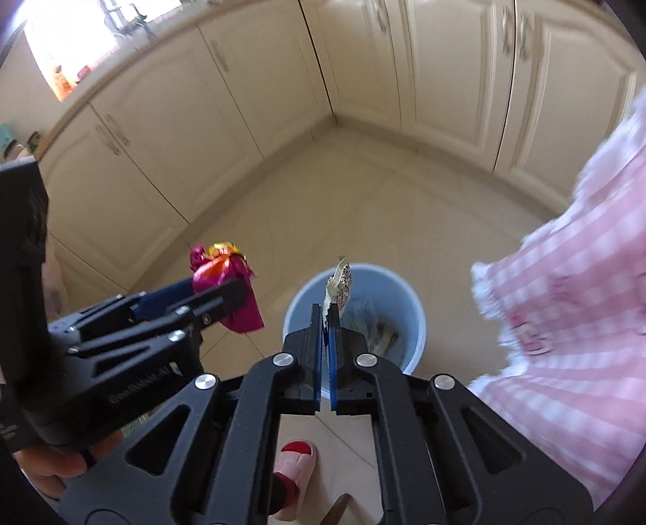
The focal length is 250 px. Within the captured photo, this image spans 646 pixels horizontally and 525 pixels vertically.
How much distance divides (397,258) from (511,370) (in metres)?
0.57

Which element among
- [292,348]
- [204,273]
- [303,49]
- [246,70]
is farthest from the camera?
[303,49]

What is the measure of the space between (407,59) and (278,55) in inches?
19.96

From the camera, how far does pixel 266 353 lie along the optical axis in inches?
26.46

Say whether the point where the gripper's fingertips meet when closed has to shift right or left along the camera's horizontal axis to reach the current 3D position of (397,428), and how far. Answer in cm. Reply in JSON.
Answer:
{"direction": "right", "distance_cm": 1.7}

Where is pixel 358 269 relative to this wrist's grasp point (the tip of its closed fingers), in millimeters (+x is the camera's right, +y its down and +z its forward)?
(62, 3, 330)

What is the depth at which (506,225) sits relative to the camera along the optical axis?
68.9cm

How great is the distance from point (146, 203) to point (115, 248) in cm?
23.0

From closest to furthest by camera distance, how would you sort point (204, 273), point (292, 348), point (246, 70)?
point (292, 348) → point (204, 273) → point (246, 70)

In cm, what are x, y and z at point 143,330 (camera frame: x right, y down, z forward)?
(-7.7, 3.5, 8.1)

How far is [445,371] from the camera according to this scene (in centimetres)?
52.9

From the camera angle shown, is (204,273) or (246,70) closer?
(204,273)

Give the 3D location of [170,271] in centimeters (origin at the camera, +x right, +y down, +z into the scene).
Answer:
(-68.6, 10.1, 95.2)

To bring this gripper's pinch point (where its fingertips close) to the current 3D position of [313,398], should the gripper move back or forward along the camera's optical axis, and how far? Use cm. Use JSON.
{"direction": "back", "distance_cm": 6.2}

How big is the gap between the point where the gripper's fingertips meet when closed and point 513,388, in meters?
0.17

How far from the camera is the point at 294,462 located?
0.44 metres

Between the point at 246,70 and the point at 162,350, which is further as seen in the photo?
the point at 246,70

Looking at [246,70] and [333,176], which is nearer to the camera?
[246,70]

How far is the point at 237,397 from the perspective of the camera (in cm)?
6.5

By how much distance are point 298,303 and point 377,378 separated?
39.2cm

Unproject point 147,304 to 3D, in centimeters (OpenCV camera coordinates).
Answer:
(-11.5, 3.6, 12.9)

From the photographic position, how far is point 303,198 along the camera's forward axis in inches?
38.23

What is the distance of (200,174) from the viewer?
0.86 meters

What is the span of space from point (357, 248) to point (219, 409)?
2.442 feet

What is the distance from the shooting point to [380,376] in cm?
7.0

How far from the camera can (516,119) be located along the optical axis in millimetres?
493

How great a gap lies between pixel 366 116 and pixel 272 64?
0.48 m
